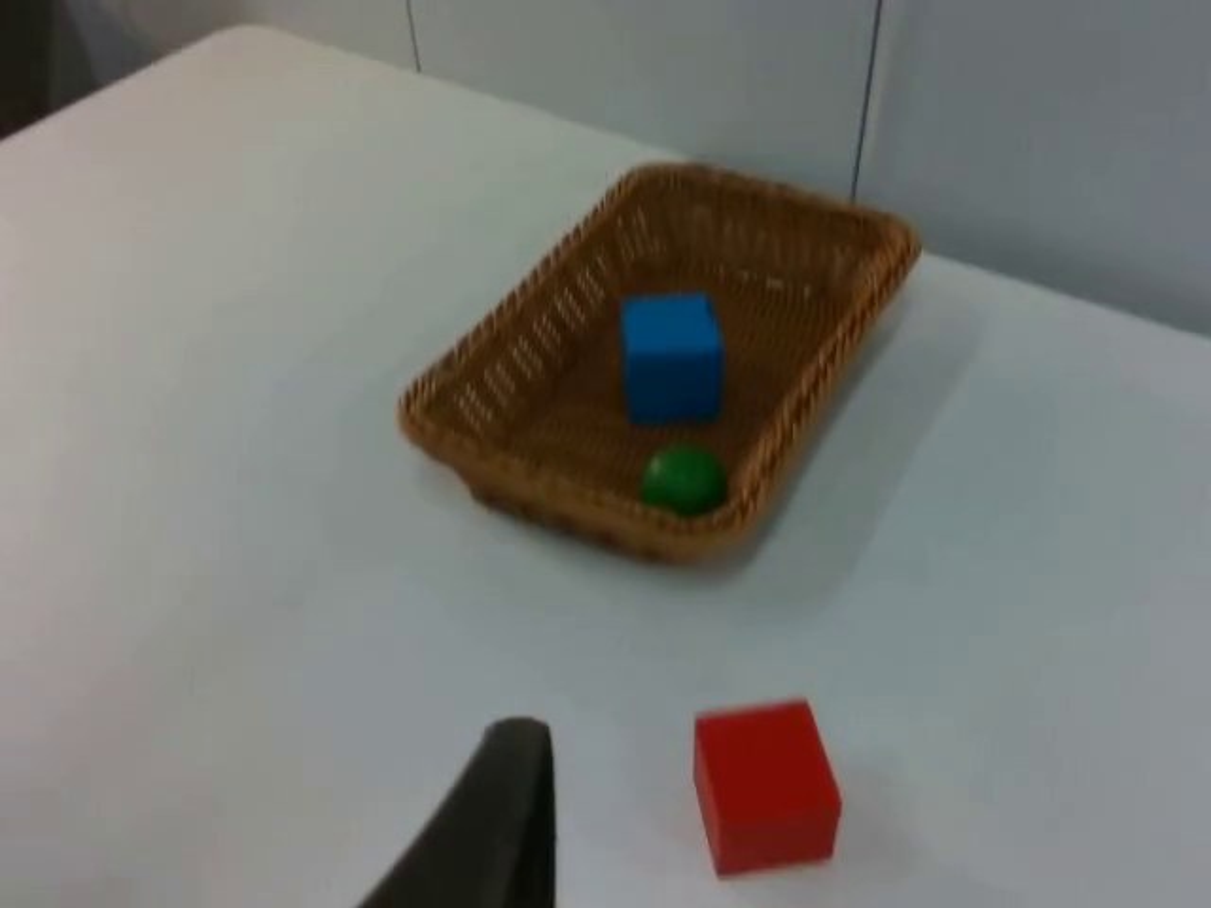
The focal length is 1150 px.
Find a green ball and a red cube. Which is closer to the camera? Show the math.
Green ball: at (684, 477), depth ~ 55.5 cm
Red cube: at (763, 776), depth ~ 44.7 cm
Depths: 44.7 < 55.5
Closer to the camera: red cube
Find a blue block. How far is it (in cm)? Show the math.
Position in the image: (670, 331)
Edges: (672, 296), (672, 422)
Size in the image = 422 - 296 = 126 px
Real size ~ 6.9 cm
Distance from the camera = focal length * real size / size in the image = 1150 * 6.9 / 126 = 63.0 cm
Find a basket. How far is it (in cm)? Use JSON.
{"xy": [519, 407], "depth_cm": 64.8}
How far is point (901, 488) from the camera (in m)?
0.623
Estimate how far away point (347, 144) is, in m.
0.910
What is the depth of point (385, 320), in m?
0.746
